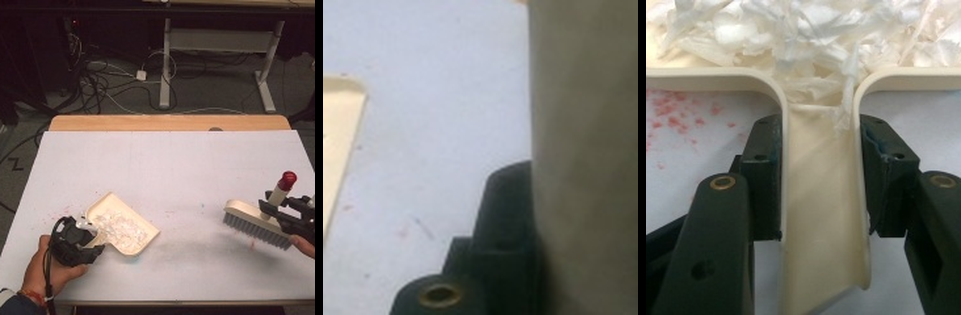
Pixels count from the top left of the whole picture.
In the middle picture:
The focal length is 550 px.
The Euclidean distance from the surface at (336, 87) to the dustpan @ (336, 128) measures 3.9 cm.
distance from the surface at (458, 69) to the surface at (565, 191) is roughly 43.6 cm
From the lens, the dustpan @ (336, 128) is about 42.6 cm away.
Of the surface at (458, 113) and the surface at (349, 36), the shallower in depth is the surface at (458, 113).
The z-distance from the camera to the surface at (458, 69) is 50.2 cm.
